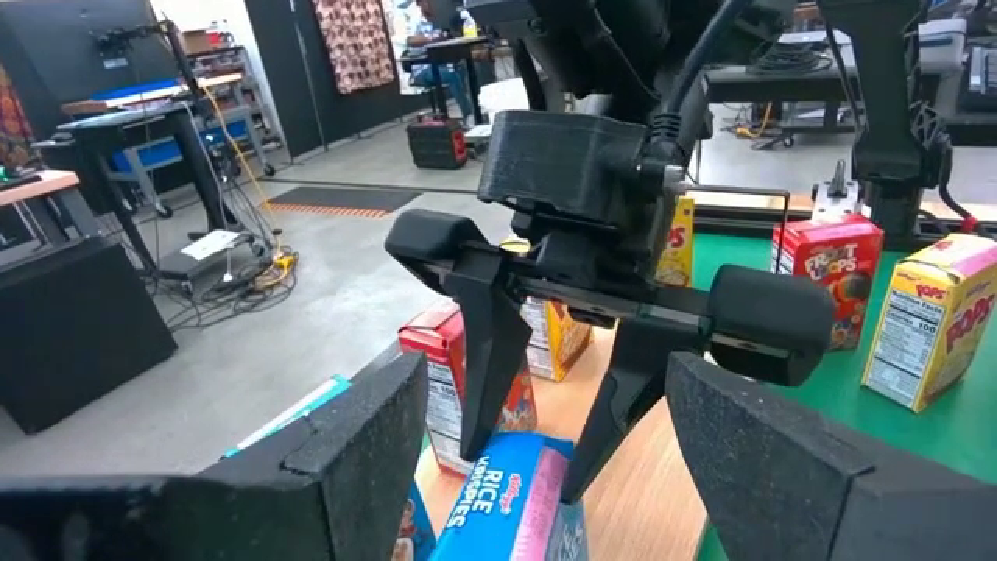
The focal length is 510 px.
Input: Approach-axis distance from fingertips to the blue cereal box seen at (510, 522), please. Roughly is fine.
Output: about 4 centimeters
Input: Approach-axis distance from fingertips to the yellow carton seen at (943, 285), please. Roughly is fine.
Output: about 23 centimeters
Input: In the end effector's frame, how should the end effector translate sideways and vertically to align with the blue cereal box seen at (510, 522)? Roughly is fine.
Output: left 1 centimeter; down 8 centimeters
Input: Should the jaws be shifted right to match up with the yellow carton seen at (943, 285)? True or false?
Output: true
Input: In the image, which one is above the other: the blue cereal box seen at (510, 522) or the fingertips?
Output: the fingertips
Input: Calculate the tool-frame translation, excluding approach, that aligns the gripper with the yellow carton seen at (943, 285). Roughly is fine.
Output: right 30 centimeters and down 6 centimeters
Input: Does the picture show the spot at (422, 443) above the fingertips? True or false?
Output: false
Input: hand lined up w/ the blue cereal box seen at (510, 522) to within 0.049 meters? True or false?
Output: false
